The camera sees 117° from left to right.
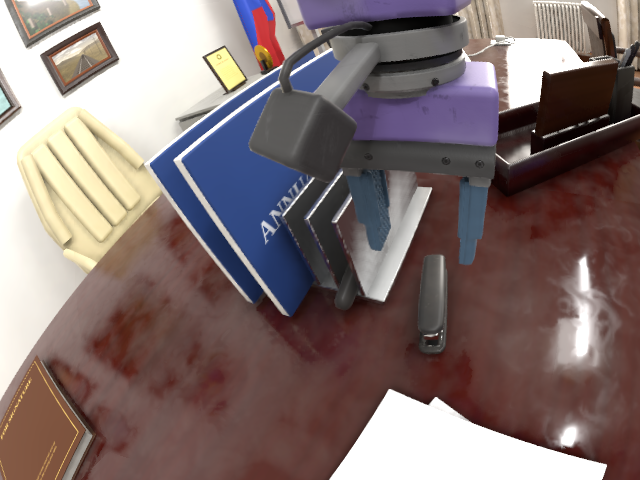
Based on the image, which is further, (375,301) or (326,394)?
(375,301)

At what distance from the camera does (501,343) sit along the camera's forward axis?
24.9 centimetres

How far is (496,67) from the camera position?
727 millimetres

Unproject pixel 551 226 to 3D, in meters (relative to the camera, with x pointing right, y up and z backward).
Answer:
(0.286, 0.017, -0.314)

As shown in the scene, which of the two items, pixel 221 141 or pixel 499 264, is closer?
pixel 221 141

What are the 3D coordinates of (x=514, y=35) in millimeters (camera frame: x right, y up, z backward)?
(2228, 2343, -2562)

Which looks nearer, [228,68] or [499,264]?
[499,264]

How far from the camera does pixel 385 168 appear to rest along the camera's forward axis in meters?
0.170

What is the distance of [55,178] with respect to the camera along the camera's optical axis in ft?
3.340

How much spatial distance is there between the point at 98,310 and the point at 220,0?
7.988 feet

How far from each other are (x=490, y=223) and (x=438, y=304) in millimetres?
163

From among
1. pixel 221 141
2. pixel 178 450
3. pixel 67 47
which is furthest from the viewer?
pixel 67 47

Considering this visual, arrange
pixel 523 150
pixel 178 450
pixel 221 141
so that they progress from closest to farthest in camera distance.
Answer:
pixel 221 141 → pixel 178 450 → pixel 523 150

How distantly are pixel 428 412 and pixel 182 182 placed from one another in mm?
302

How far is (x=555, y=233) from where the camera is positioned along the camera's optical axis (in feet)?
0.999

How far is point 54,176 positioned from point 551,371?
1644 mm

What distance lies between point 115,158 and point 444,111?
1.613 metres

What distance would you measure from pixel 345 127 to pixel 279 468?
28.6cm

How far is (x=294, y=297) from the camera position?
34.8cm

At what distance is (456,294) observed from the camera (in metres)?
0.306

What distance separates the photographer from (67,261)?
136.6 centimetres

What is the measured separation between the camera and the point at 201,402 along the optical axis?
31.0 centimetres

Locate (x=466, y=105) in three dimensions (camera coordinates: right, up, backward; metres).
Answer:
(0.066, 0.060, -0.121)
